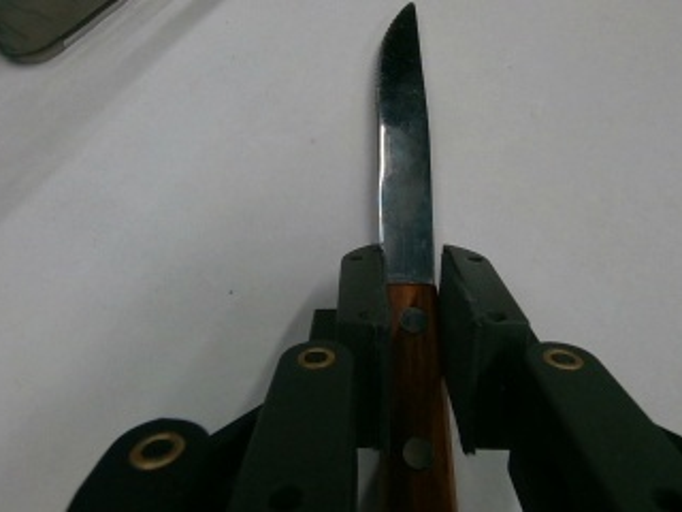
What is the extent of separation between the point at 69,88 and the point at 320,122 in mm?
81

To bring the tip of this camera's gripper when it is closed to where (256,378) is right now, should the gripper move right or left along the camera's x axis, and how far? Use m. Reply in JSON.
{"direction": "left", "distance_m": 0.036}

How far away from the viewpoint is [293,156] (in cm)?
13.6

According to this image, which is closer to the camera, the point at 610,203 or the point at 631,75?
the point at 610,203

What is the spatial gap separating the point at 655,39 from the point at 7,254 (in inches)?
8.38

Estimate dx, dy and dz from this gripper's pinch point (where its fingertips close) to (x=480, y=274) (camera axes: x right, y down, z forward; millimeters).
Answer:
(9, -4, -29)

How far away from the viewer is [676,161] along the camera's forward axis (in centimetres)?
13.1

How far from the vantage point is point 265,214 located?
0.127 meters

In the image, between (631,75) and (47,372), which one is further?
(631,75)

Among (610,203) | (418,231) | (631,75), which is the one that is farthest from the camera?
(631,75)

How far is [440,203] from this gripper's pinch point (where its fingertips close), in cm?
2.6

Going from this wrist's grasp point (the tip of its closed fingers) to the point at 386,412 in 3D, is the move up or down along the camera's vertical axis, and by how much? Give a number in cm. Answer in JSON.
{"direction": "down", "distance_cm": 1.7}

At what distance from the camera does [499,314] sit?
0.236 feet

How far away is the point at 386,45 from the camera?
0.468 ft

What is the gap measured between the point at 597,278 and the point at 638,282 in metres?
0.010

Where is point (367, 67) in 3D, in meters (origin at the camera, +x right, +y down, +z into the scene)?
(0.009, -0.062, 0.152)

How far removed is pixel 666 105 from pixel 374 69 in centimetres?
9.5

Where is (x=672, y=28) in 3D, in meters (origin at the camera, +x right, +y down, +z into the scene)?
(0.119, -0.082, 0.157)

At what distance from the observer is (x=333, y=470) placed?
0.160 feet

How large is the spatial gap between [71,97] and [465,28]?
132 mm

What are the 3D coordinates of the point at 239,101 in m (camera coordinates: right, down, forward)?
(-0.031, -0.048, 0.146)

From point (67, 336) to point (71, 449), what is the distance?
2.6 cm

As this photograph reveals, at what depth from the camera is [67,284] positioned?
12.0 centimetres

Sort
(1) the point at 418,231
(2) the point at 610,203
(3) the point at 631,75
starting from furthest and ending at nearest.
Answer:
(3) the point at 631,75, (2) the point at 610,203, (1) the point at 418,231

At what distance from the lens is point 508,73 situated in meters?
0.149

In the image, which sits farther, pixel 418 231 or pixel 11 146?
pixel 11 146

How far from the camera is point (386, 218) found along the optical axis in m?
0.102
